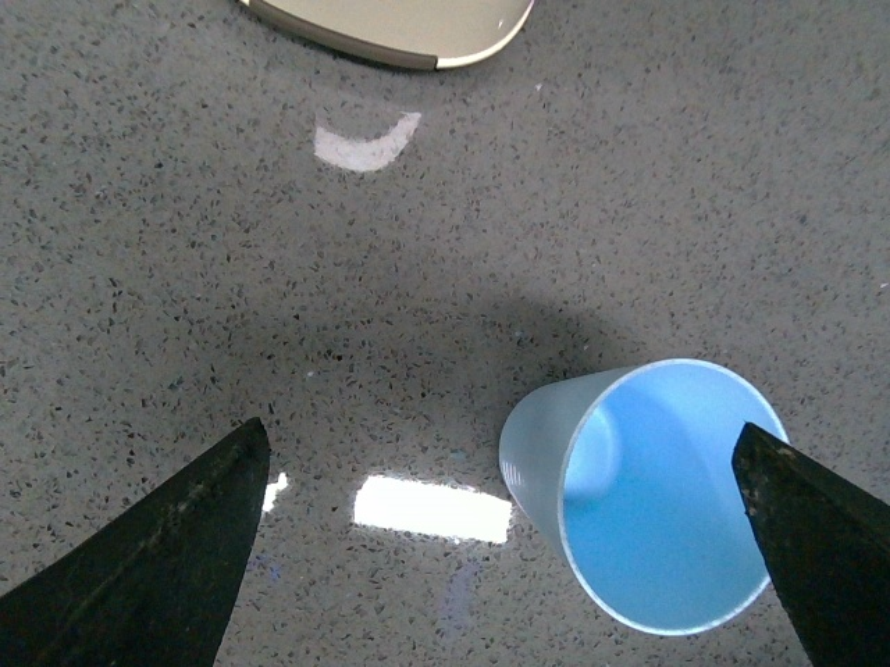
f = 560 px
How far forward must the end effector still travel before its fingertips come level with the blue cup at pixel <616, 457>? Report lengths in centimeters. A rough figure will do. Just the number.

10

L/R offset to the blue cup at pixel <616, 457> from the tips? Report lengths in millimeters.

right 63

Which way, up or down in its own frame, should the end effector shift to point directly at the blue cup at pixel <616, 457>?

down

